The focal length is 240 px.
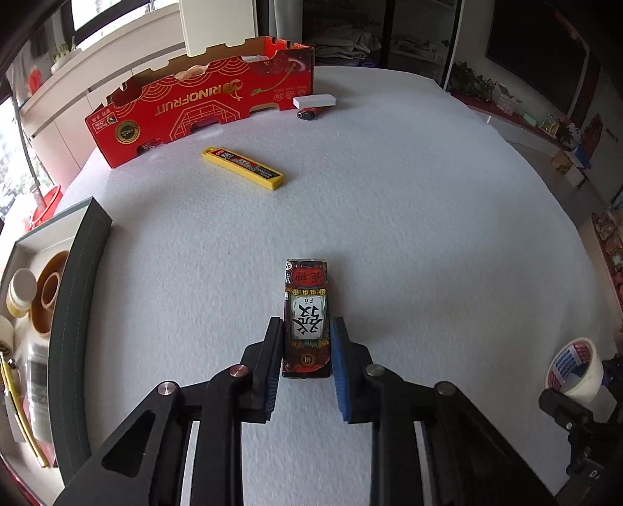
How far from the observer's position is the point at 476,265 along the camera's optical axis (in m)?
0.147

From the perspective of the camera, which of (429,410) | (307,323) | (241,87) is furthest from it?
(241,87)

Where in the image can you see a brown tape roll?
(49,296)

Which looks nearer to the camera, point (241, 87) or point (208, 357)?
point (208, 357)

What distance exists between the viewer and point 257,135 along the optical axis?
0.229 meters

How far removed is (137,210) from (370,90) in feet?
1.269

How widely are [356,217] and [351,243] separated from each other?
2.4 centimetres

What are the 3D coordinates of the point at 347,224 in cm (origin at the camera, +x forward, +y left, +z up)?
(16.4, -2.9, 2.9)

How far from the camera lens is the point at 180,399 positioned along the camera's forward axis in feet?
0.206

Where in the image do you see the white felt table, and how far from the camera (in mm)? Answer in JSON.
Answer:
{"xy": [428, 218], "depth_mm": 169}

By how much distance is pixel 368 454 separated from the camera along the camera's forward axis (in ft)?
0.301

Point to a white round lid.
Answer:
(21, 290)

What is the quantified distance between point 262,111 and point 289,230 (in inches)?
8.28

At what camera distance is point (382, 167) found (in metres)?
0.199

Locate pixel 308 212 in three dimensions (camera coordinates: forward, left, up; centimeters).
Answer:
(17.0, -0.2, 3.9)

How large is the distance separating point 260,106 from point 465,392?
34.8 cm

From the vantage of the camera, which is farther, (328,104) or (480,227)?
(328,104)

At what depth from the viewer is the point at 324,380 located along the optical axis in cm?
11.4

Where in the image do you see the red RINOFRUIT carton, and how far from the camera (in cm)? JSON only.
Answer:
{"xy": [203, 105], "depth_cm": 21.6}

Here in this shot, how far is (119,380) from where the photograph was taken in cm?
10.5

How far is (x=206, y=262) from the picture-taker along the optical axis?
14.9 cm

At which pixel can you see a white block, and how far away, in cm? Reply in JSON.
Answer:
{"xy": [314, 102], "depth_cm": 24.1}

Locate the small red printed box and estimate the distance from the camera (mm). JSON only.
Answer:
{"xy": [307, 311], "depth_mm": 118}
